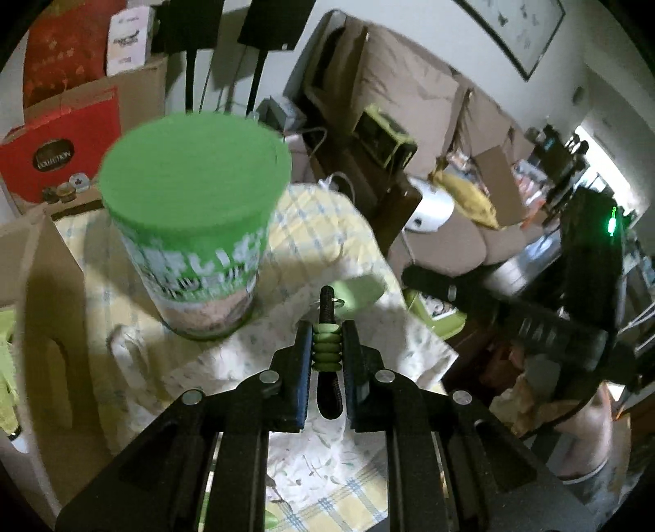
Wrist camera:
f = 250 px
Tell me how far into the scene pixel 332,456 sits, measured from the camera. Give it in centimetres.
14.1
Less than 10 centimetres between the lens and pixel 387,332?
nope
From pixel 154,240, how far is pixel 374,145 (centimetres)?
51.0
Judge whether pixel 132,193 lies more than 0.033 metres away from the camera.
yep
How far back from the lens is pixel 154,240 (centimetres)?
8.1
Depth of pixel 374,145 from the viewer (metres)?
0.494
